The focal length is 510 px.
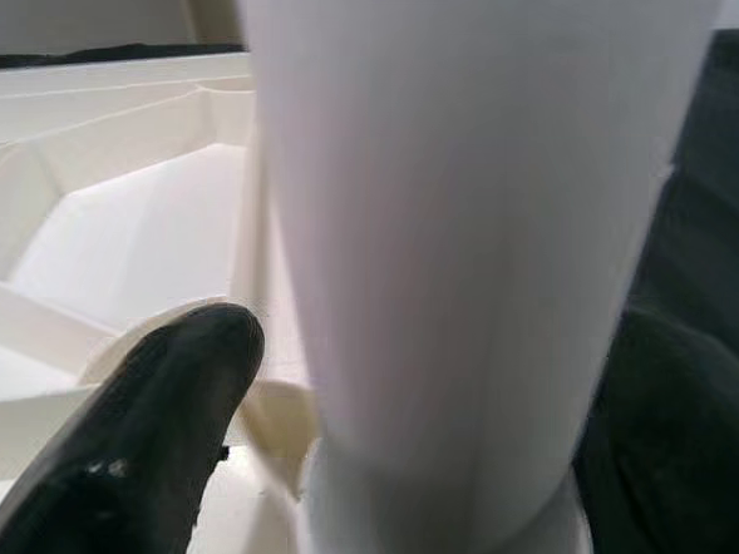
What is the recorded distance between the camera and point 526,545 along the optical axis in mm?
66

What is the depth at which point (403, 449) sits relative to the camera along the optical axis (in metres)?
0.063

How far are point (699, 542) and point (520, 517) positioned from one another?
21mm

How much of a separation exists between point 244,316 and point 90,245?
0.199 meters

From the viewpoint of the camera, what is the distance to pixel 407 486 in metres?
0.063

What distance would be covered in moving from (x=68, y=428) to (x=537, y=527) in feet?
0.210

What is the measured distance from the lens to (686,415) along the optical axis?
0.065 m

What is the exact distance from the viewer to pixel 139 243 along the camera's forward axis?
24.7 centimetres

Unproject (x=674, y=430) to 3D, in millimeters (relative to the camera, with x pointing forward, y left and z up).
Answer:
(65, -39, -20)

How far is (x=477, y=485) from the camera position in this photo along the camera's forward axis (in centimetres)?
6.3

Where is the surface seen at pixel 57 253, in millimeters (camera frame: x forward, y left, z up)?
(244, 151, 11)

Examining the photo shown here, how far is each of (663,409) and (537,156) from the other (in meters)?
0.038

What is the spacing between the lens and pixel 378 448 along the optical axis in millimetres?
64

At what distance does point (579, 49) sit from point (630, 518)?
63mm

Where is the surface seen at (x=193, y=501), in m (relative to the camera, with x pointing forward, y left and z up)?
(0.063, 0.022, -0.028)

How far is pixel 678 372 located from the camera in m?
0.067

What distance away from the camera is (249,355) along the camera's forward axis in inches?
3.13
